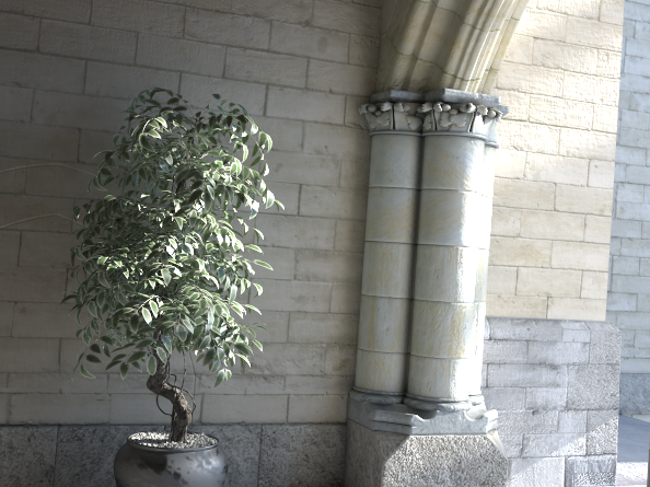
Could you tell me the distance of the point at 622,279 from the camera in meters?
7.09

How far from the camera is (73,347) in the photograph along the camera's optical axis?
3.80m

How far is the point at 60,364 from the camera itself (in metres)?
3.79

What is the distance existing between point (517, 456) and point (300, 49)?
2.10 m

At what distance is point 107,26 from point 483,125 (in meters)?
1.56

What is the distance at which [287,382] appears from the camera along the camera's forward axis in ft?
13.5

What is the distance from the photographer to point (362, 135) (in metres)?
4.22

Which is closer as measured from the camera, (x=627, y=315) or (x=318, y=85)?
(x=318, y=85)

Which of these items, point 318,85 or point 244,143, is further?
point 318,85

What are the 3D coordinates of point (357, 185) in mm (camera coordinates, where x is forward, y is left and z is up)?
(4220, -142, 253)

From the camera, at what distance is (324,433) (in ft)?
13.7

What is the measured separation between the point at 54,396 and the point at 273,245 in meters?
1.05

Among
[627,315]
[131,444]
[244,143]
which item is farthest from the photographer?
[627,315]

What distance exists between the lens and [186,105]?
3945mm

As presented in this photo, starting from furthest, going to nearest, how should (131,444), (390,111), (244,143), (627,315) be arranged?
(627,315)
(390,111)
(244,143)
(131,444)

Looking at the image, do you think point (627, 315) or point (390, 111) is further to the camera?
point (627, 315)

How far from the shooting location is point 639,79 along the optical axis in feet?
23.4

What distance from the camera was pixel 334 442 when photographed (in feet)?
13.7

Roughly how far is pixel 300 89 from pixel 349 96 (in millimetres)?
228

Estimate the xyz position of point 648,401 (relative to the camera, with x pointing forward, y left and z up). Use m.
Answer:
(7.16, -2.41, -1.18)

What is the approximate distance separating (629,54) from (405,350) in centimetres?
404

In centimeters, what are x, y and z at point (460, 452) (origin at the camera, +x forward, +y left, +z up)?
(397, -55, -85)

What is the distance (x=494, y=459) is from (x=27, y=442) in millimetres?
1849
